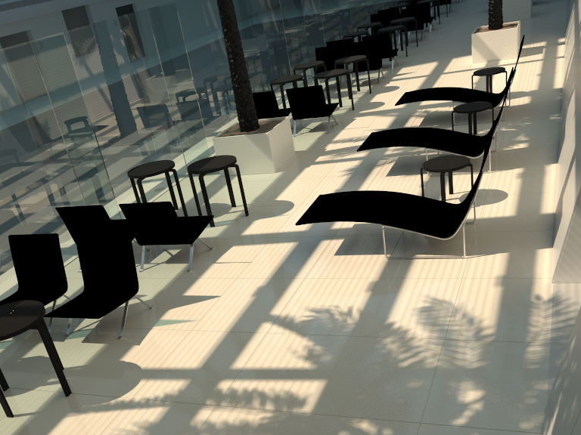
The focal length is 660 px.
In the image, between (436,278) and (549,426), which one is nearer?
(549,426)

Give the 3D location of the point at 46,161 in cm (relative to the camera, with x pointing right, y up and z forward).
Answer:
(-308, 70, 854)

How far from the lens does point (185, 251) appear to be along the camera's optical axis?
8454 millimetres

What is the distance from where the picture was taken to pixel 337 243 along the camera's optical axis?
7.84m

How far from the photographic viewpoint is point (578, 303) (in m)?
5.71

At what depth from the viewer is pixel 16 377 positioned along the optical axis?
611cm

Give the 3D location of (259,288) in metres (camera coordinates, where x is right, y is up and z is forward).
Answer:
(-0.33, -0.76, 7.04)

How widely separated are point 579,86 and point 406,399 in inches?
217

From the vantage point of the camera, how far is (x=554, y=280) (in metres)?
6.09

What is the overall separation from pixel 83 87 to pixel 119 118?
0.82m

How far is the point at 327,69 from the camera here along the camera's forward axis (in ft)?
56.4

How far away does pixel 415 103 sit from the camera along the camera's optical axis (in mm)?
13833

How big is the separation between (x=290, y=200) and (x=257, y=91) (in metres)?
4.92

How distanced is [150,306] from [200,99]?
608cm

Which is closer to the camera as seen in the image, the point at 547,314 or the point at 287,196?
the point at 547,314

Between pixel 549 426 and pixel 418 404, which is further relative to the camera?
pixel 418 404

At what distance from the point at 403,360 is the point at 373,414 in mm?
740

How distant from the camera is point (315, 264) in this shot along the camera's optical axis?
24.2 feet

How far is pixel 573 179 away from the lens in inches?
254

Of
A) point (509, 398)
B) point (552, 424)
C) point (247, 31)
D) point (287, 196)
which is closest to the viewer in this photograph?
point (552, 424)

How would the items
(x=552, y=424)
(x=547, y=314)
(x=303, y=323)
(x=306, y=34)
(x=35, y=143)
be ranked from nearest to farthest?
(x=552, y=424) → (x=547, y=314) → (x=303, y=323) → (x=35, y=143) → (x=306, y=34)

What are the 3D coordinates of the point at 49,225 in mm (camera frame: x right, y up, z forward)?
(-3078, -102, 8481)

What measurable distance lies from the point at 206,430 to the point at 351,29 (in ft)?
59.6
